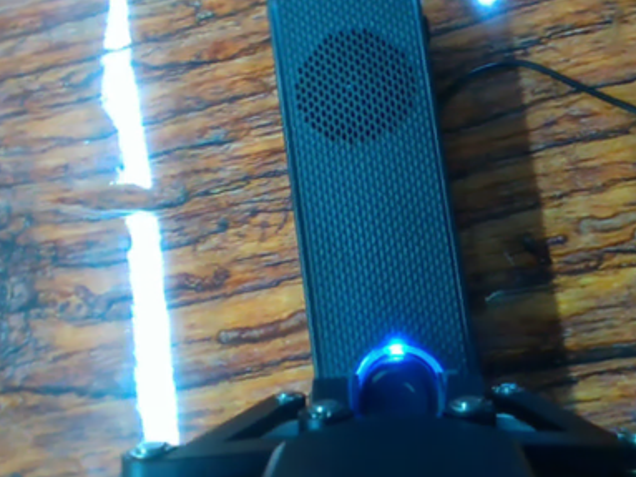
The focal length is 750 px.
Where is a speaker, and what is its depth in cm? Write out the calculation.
Position in the image: (369, 188)
Edges: (292, 191), (443, 169)
Size in pixels = √((443 − 292)² + (191 − 169)²) = 153 px
Real size ≈ 5.6 cm
Distance = focal length × real size ÷ size in pixels = 750 × 5.6 ÷ 153 = 27.5 cm
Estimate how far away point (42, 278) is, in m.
0.349
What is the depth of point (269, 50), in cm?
34.7
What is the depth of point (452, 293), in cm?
26.6
